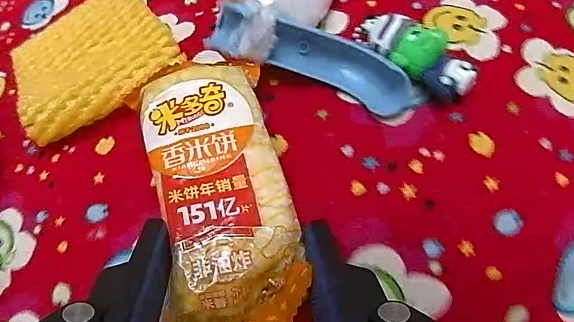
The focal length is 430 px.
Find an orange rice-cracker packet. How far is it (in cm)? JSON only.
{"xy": [240, 277], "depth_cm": 10.4}
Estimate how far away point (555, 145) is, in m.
0.121
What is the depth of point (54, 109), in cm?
16.8
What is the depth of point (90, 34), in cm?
19.3
